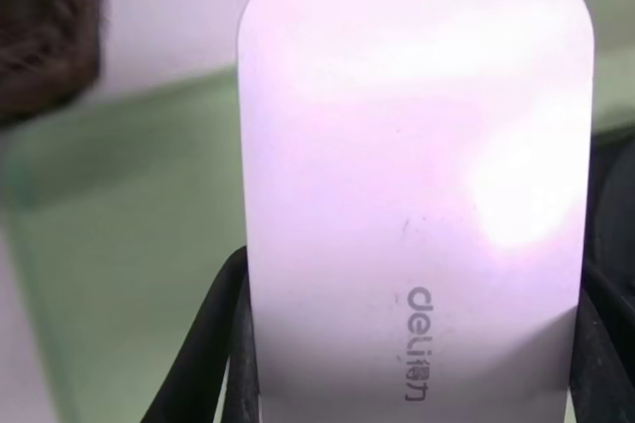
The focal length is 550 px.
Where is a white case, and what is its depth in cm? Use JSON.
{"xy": [414, 67], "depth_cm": 9.9}
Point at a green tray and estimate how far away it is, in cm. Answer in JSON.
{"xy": [121, 169], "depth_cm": 29.0}
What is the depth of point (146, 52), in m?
0.297
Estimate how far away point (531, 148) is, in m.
0.103
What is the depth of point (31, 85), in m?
0.195
